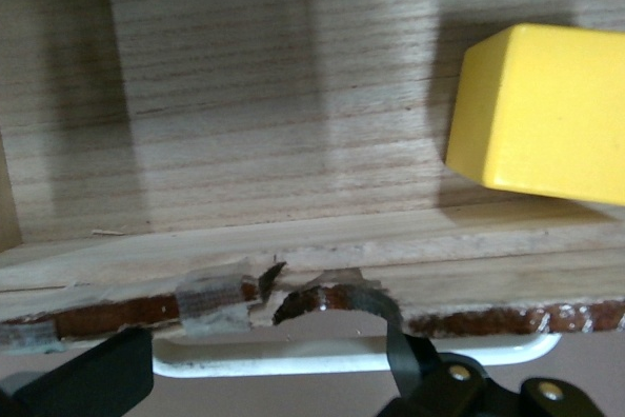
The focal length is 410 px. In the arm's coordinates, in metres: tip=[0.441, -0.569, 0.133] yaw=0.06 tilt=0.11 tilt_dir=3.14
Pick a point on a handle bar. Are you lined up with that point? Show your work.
Handle bar: pixel (350, 354)
Going straight down, the gripper lands at: (275, 298)
Offset right in the image ≈ 0.035 m
Offset up in the image ≈ -0.034 m
Image right, in the arm's axes = (cos(yaw), sin(yaw)) = (cos(0.06), sin(0.06)) = (0.998, 0.060)
Image up, in the arm's axes = (-sin(yaw), cos(yaw)) = (-0.060, 0.998)
Move = offset right × image right + offset up × image up = 0.035 × (0.998, 0.060) + (-0.034) × (-0.060, 0.998) = (0.037, -0.032) m
Goal = tip + move = (0.441, -0.569) + (0.037, -0.032) = (0.478, -0.601) m
Distance to move = √(0.037² + (-0.032)²) = 0.049 m
Lined up (within 0.02 m)? 0.049 ≥ 0.02, so no
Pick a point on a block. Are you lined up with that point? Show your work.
Block: pixel (546, 113)
Going straight down, the gripper lands at: (275, 298)
Offset right in the image ≈ 0.095 m
Offset up in the image ≈ 0.080 m
Image right, in the arm's axes = (cos(yaw), sin(yaw)) = (cos(0.06), sin(0.06)) = (0.998, 0.060)
Image up, in the arm's axes = (-sin(yaw), cos(yaw)) = (-0.060, 0.998)
Move = offset right × image right + offset up × image up = 0.095 × (0.998, 0.060) + 0.080 × (-0.060, 0.998) = (0.090, 0.086) m
Goal = tip + move = (0.441, -0.569) + (0.090, 0.086) = (0.531, -0.483) m
Distance to move = √(0.090² + 0.086²) = 0.124 m
Lined up (within 0.02 m)? 0.124 ≥ 0.02, so no
